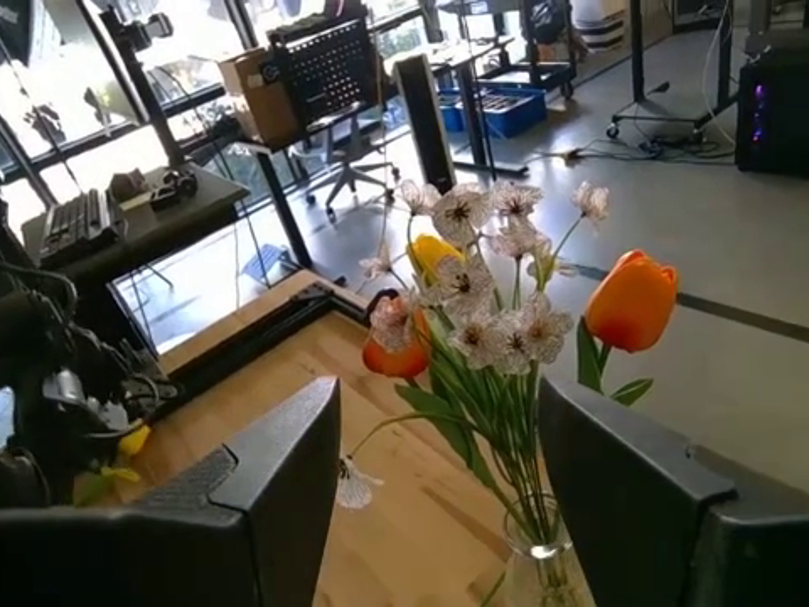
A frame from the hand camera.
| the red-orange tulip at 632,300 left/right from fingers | Right: 92 millimeters. |
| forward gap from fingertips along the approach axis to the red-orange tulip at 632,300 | 126 millimeters. |
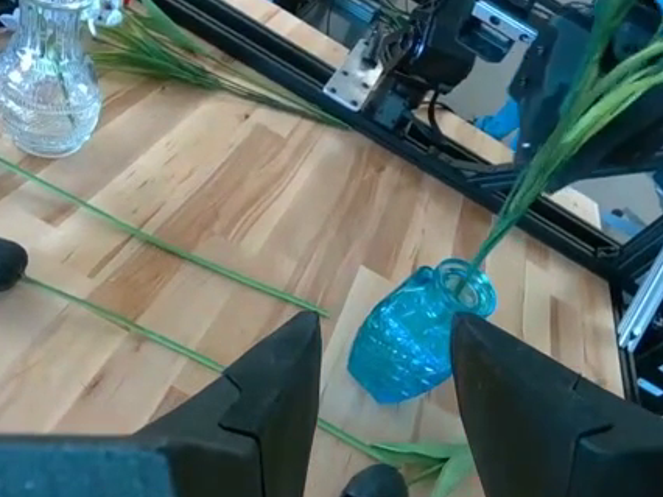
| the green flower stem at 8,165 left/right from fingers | Left: 267 millimeters. |
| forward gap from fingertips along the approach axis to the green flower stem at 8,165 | 280 millimeters. |
